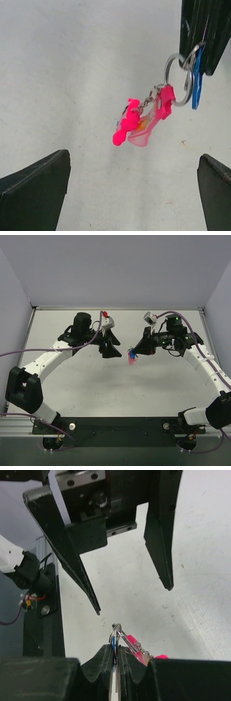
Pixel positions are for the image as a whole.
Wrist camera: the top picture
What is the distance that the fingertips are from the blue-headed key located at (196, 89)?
6.1 centimeters.
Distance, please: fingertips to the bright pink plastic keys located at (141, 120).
8.6 centimeters.
